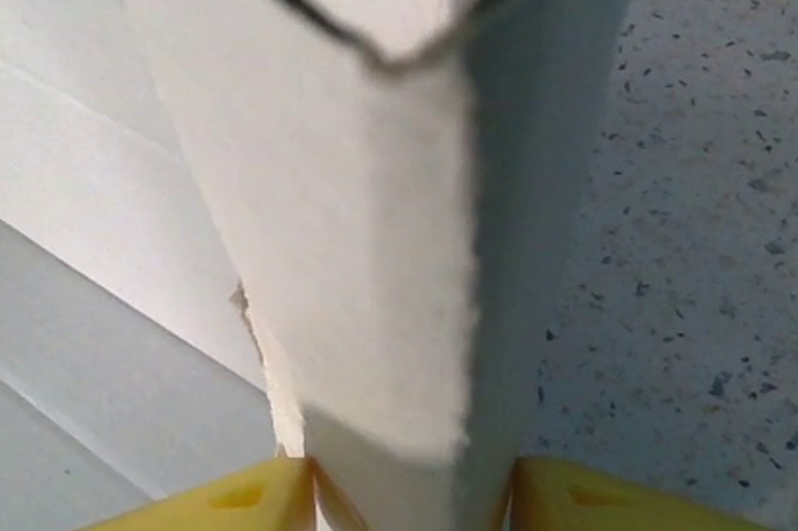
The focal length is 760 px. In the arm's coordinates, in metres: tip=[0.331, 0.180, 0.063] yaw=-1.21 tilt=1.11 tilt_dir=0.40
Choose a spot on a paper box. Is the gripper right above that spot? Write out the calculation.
Paper box: at (295, 117)
Going straight down, the gripper lands at: (411, 498)
Error right in the image ≈ -0.002 m
Error up in the image ≈ 0.006 m
Image right, in the arm's axes = (cos(yaw), sin(yaw)) = (cos(-1.21), sin(-1.21)) = (0.353, -0.936)
Image up, in the arm's axes = (-sin(yaw), cos(yaw)) = (0.936, 0.353)
Move = error right × image right + error up × image up = -0.002 × (0.353, -0.936) + 0.006 × (0.936, 0.353) = (0.005, 0.004) m
Target = tip + move = (0.331, 0.180) + (0.005, 0.004) = (0.336, 0.184) m
Distance to move = √(0.005² + 0.004²) = 0.006 m
Lined up (within 0.02 m)? 0.006 < 0.02, so yes
